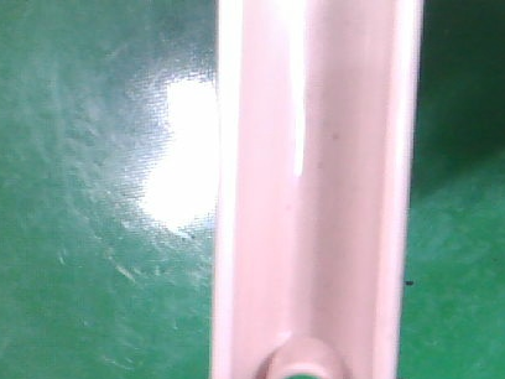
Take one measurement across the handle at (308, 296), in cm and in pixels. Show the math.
Actual size ~ 3.3 cm
Endpoints: (213, 294), (400, 299)
Size in the image = sqrt((400 - 213)**2 + (299 - 294)**2) = 187 px
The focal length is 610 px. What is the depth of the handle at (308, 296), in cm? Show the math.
Distance = focal length * actual size / size in the image = 610 * 3.3 / 187 = 10.8 cm
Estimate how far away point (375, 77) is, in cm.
10.9
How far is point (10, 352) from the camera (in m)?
0.242
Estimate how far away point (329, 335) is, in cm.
11.6
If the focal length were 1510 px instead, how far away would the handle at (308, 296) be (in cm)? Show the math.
Distance = focal length * actual size / size in the image = 1510 * 3.3 / 187 = 26.6 cm
